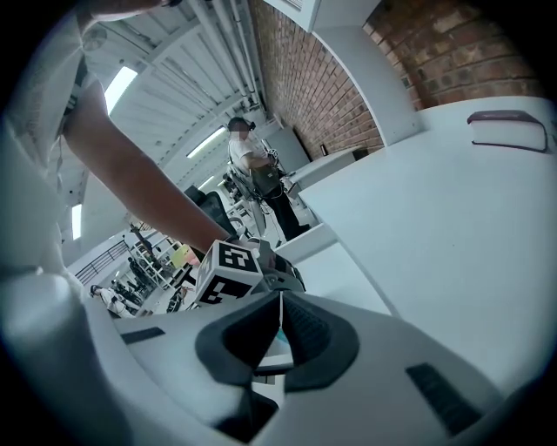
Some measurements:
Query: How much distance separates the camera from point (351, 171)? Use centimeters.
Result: I'd estimate 32.0 centimeters.
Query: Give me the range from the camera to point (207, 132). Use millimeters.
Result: Roughly 2691 millimeters from the viewpoint.
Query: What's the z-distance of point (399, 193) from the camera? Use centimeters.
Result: I'd estimate 13.2 centimeters.
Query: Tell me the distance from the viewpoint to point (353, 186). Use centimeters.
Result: About 23.1 centimeters.
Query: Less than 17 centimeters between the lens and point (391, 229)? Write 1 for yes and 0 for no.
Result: 1
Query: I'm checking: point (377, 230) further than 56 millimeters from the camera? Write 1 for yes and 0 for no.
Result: 1
